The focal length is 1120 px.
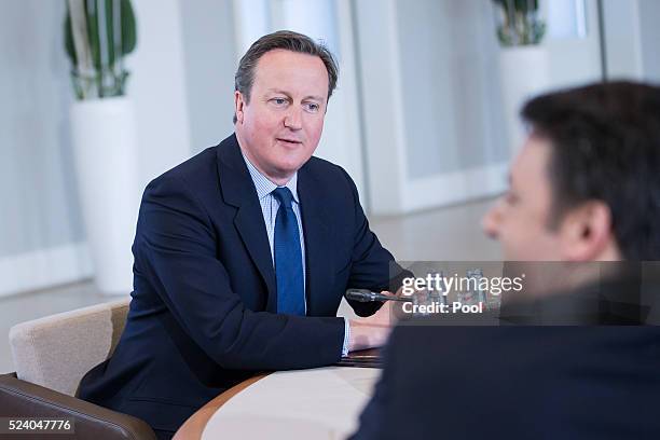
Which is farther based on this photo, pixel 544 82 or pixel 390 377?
pixel 544 82

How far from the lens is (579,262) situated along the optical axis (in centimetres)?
104

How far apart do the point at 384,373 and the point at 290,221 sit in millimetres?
1297

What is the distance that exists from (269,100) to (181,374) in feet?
1.98

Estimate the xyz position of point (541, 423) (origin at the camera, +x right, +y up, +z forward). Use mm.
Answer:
(196, -188, 1037)

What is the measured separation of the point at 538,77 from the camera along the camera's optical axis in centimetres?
846

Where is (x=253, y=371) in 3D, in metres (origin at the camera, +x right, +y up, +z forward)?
(-0.15, -0.30, 2.24)

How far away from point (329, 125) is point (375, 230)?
1039 mm

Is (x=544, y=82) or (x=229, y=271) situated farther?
(x=544, y=82)

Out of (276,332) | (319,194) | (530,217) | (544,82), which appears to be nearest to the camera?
(530,217)

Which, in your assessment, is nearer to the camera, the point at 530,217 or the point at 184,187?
the point at 530,217

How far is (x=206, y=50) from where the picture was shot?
7309 millimetres

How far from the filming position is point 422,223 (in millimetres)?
7965

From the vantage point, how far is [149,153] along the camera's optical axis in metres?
6.75

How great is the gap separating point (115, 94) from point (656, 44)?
575cm

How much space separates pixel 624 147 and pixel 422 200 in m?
7.86

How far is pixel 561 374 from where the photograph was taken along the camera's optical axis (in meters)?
1.03

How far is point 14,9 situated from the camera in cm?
629

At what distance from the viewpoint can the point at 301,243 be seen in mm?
2387

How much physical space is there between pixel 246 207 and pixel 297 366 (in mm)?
402

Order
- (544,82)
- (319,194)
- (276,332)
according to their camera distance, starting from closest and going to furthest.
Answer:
(276,332) → (319,194) → (544,82)

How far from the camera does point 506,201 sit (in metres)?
1.07

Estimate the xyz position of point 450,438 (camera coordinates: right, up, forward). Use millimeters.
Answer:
(113, -206, 1058)
